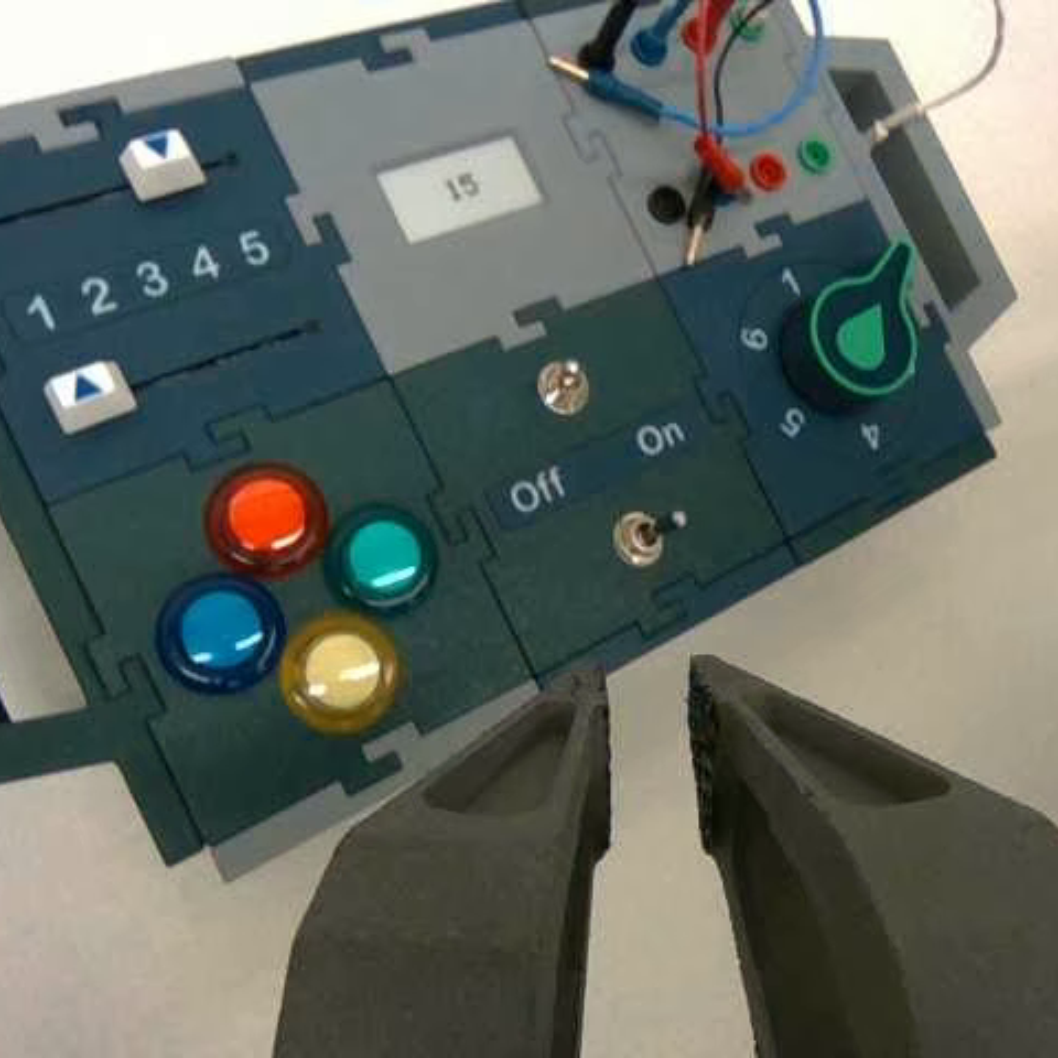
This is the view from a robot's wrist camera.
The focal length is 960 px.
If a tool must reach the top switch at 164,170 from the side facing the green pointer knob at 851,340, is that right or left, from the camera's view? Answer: right
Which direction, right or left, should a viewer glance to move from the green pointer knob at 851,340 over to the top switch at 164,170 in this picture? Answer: left
